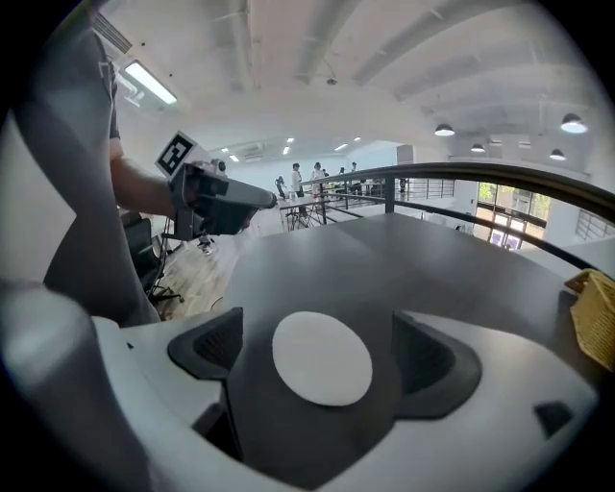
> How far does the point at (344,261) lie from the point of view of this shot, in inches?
14.1 inches
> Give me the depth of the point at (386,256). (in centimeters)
35.9 centimeters
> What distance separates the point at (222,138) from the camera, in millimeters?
2537 millimeters
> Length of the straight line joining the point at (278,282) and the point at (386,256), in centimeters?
28.2 centimeters
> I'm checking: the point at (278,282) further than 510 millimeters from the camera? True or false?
false
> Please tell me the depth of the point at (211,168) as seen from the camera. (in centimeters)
18.5 centimeters
